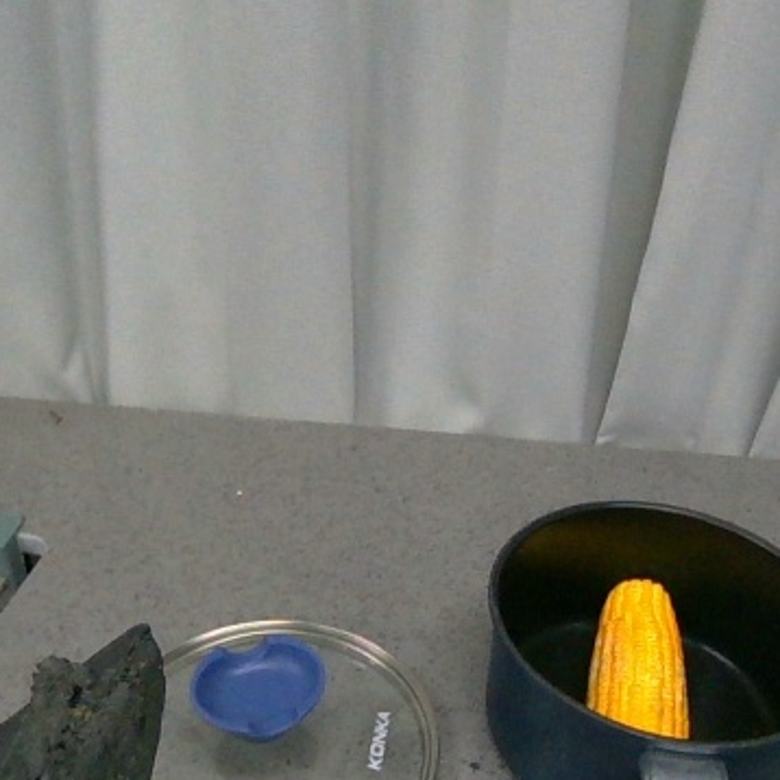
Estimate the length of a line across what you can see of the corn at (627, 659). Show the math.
Actual size ≈ 4.3 cm
Endpoints: (593, 659), (683, 659)
Size in the image = 683 - 593 = 90 px
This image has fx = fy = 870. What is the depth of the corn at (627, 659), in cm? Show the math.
Depth = focal length * actual size / size in the image = 870 * 4.3 / 90 = 41.6 cm
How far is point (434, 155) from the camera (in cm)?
59.3
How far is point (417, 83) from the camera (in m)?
0.570
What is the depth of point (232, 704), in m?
0.395
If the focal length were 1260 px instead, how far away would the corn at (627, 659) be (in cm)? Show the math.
Depth = focal length * actual size / size in the image = 1260 * 4.3 / 90 = 60.2 cm
